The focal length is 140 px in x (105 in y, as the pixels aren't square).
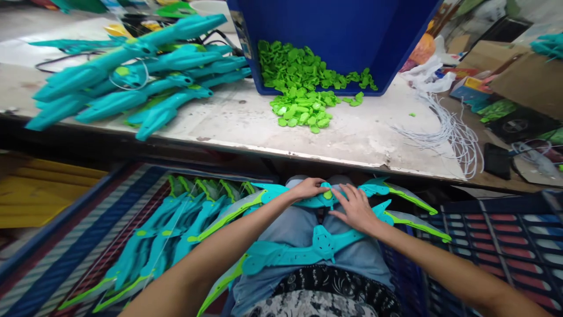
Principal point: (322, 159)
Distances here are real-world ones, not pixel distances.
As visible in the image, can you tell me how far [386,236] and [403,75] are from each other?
0.866 meters

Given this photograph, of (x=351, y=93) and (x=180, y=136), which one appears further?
(x=351, y=93)

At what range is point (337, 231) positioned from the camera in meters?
0.376

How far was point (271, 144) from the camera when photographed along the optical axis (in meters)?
0.372

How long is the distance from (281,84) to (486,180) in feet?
2.412

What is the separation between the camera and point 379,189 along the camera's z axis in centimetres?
42.4

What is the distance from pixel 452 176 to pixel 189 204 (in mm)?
1067

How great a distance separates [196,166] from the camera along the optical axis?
0.667m

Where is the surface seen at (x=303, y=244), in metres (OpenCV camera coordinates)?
(-0.049, 0.287, 0.356)

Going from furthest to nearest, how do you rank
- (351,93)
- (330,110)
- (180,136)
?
1. (351,93)
2. (330,110)
3. (180,136)

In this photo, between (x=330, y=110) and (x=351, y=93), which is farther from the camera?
(x=351, y=93)

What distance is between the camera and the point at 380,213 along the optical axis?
380mm

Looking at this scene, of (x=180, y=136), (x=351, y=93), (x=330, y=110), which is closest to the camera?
(x=180, y=136)

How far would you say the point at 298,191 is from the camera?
0.322 meters

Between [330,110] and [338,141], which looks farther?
[330,110]

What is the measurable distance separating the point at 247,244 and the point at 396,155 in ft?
1.449

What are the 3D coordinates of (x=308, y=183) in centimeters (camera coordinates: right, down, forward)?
(-3.4, 8.3, 35.0)

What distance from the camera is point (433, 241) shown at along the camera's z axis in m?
0.503

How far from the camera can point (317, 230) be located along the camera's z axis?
13.79 inches

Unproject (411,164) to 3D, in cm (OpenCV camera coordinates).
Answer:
(25.3, 2.2, 39.5)

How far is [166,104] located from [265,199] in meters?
0.403

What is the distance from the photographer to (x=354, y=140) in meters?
0.415

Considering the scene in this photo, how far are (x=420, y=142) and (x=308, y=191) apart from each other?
1.315 ft
